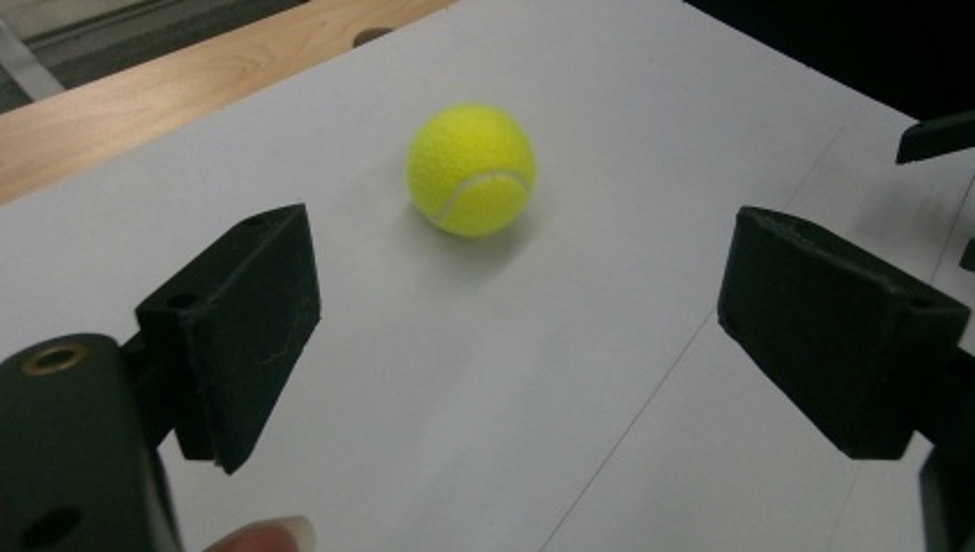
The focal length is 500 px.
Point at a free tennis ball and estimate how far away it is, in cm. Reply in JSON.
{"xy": [472, 171], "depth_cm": 22.9}
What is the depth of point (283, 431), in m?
0.205
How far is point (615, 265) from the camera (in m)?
0.279
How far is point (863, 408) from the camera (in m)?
0.071
